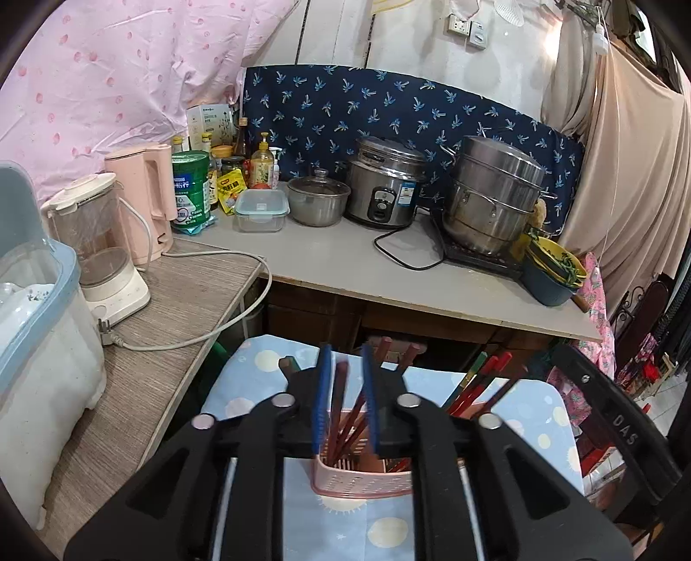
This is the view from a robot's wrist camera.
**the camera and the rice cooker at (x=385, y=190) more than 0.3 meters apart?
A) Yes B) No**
A) Yes

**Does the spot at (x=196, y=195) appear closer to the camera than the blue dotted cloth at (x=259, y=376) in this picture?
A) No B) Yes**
A) No

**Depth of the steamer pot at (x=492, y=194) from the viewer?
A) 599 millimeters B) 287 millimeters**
A) 599 millimeters

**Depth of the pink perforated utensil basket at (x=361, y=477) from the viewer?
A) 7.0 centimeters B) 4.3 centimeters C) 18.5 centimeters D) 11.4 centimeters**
C) 18.5 centimeters

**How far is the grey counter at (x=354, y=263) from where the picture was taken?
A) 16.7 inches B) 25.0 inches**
B) 25.0 inches

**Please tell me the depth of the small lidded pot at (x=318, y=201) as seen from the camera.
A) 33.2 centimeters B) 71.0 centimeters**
B) 71.0 centimeters

